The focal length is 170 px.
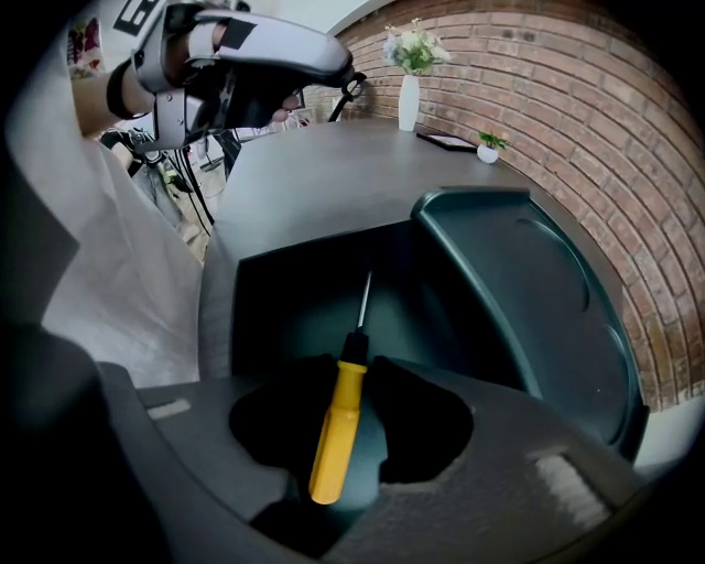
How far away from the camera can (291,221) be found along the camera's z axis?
200 mm

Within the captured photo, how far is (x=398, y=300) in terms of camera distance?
13.2 centimetres

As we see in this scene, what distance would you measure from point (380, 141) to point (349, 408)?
0.561 meters

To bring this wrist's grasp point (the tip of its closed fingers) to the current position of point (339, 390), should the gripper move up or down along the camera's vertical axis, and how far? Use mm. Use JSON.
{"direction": "down", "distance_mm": 21}

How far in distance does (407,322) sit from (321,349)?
6.8 cm

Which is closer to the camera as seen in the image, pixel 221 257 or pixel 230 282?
pixel 230 282

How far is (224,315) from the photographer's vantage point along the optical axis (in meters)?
0.133

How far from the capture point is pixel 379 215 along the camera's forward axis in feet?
0.652

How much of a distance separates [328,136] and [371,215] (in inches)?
18.81

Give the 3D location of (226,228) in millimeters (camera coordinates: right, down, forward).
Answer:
(-185, -70, 205)

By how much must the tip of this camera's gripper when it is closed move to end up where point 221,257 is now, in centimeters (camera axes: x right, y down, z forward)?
(-15.4, -7.7, 6.7)

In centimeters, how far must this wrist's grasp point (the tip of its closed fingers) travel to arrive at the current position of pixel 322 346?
1.8

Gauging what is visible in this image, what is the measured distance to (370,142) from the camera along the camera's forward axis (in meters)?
0.385

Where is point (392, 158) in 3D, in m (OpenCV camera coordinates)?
(0.086, -0.258, 0.313)

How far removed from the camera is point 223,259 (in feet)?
0.563

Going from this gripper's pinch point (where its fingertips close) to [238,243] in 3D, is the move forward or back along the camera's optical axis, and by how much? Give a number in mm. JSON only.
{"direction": "forward", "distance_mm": 78}

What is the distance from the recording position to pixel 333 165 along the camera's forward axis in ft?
0.966

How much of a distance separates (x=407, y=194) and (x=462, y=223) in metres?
0.164

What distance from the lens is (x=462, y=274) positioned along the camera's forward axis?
73mm

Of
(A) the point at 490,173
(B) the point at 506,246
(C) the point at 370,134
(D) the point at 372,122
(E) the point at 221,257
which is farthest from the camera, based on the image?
(D) the point at 372,122

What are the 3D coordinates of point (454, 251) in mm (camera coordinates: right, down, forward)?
(52, -13, 77)

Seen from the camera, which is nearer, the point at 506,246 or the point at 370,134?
the point at 506,246

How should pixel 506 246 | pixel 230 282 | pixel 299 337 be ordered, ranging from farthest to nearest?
pixel 230 282 → pixel 299 337 → pixel 506 246

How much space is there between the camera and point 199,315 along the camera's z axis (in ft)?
0.435

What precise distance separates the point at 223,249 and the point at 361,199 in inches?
7.74

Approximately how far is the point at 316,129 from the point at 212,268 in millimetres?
709

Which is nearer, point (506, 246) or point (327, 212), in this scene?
point (506, 246)
